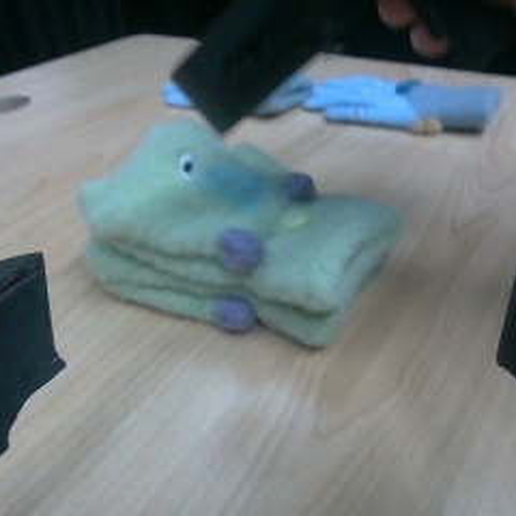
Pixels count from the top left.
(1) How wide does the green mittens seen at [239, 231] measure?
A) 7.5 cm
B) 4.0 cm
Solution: A
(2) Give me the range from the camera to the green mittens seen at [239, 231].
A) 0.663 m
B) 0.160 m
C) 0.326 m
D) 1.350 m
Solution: B
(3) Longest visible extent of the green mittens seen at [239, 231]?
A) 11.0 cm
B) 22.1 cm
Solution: A
